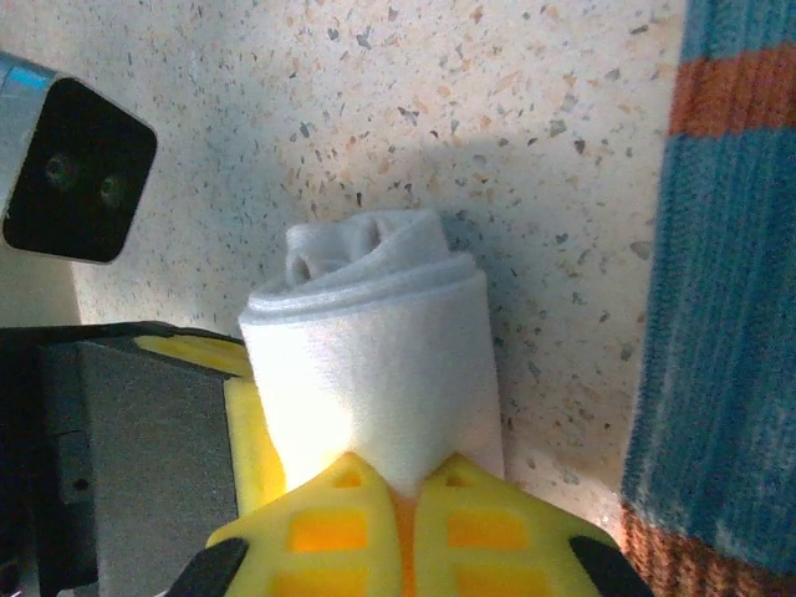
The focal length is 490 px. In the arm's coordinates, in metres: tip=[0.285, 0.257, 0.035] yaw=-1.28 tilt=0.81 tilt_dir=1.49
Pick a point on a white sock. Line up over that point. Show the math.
White sock: pixel (373, 360)
Spot straight below the gripper: (487, 437)
Error right in the picture ~ 0.000 m
Error up in the picture ~ 0.026 m
Picture right, in the arm's axes = (cos(yaw), sin(yaw)) = (cos(-1.28), sin(-1.28)) = (0.287, -0.958)
Picture up, in the arm's axes = (-sin(yaw), cos(yaw)) = (0.958, 0.287)
Move = error right * picture right + error up * picture up = 0.000 * (0.287, -0.958) + 0.026 * (0.958, 0.287) = (0.025, 0.007) m
Target = tip + move = (0.285, 0.257) + (0.025, 0.007) = (0.310, 0.264) m
Distance to move = sqrt(0.025**2 + 0.007**2) = 0.026 m
Lined up before the move (within 0.02 m)? 0.026 >= 0.02, so no
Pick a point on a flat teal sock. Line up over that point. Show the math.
Flat teal sock: pixel (723, 273)
Spot straight below the gripper: (487, 437)
Error right in the picture ~ 0.045 m
Error up in the picture ~ 0.043 m
Picture right, in the arm's axes = (cos(yaw), sin(yaw)) = (cos(-1.28), sin(-1.28)) = (0.287, -0.958)
Picture up, in the arm's axes = (-sin(yaw), cos(yaw)) = (0.958, 0.287)
Move = error right * picture right + error up * picture up = 0.045 * (0.287, -0.958) + 0.043 * (0.958, 0.287) = (0.054, -0.031) m
Target = tip + move = (0.285, 0.257) + (0.054, -0.031) = (0.339, 0.226) m
Distance to move = sqrt(0.054**2 + (-0.031)**2) = 0.062 m
Lined up before the move (within 0.02 m)? 0.062 >= 0.02, so no
